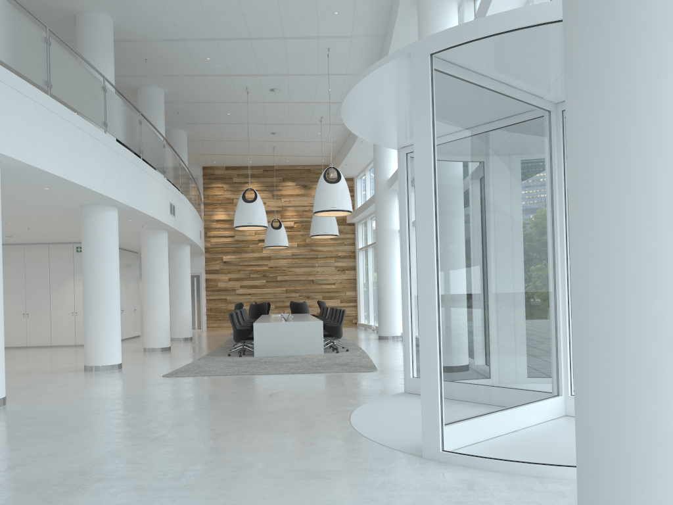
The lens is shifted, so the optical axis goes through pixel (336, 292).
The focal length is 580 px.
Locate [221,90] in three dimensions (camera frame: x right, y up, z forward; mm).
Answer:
(-2995, 5255, 15133)

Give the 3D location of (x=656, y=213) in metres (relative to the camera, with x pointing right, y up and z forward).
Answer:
(1.12, 0.28, 2.04)

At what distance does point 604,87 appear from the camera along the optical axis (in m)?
2.16

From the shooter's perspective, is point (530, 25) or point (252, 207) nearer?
point (530, 25)

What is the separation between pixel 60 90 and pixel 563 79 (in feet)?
24.6

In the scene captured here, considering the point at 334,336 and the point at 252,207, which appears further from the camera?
the point at 252,207

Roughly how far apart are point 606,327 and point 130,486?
10.6 feet

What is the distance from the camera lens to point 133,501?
144 inches

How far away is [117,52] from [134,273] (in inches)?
384

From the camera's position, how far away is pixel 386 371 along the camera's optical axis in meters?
9.68

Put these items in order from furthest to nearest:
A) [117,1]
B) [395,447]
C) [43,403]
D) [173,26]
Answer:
[173,26] → [117,1] → [43,403] → [395,447]

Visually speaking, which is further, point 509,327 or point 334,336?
point 334,336

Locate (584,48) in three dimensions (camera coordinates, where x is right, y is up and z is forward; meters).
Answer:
(0.95, 0.94, 2.24)

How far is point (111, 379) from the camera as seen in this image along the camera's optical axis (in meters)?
9.64

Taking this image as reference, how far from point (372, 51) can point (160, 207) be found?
233 inches

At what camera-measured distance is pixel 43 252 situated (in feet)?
56.6

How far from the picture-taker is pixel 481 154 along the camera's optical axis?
4.13 metres

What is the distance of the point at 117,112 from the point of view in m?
10.8

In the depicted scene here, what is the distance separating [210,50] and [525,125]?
10.5 metres

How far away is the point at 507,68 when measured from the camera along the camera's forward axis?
13.2 feet

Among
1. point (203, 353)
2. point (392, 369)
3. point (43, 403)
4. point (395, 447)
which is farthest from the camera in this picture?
point (203, 353)

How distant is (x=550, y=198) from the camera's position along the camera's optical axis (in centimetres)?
392

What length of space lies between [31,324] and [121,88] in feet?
24.6
